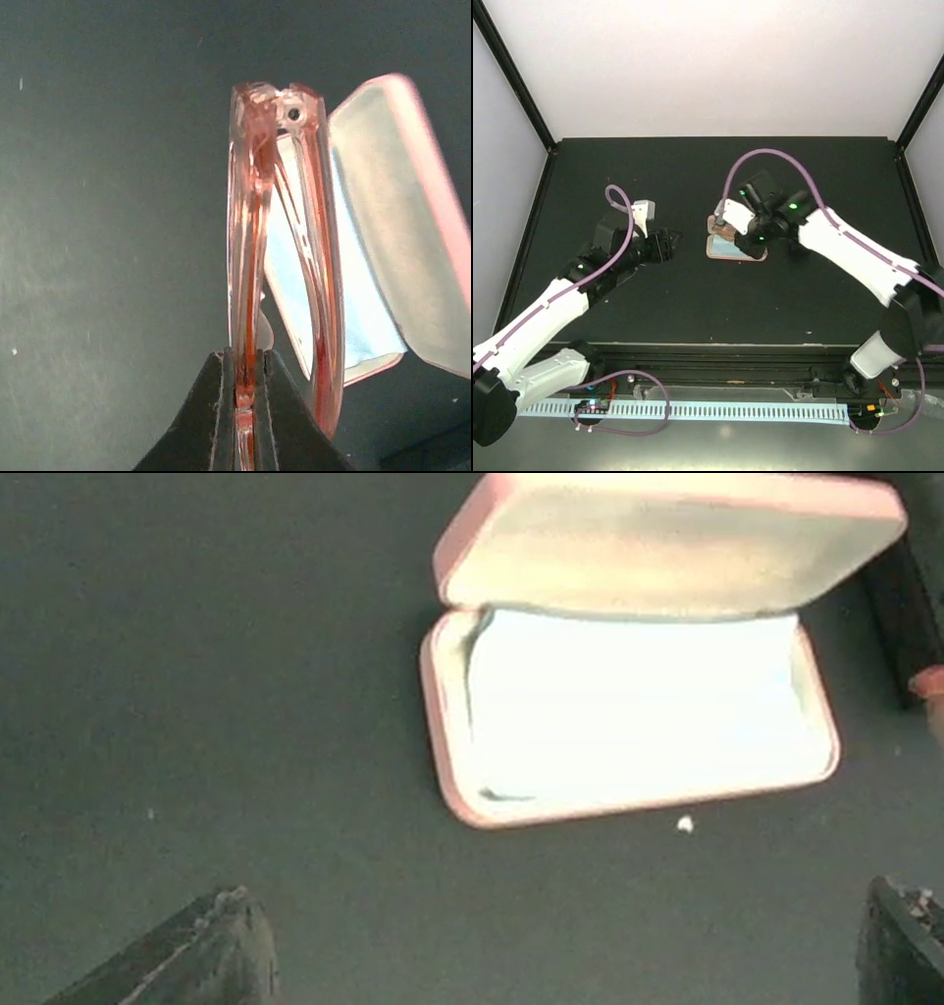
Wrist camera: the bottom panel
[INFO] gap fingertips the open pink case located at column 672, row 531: 22.4 cm
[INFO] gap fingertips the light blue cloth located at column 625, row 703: 24.2 cm
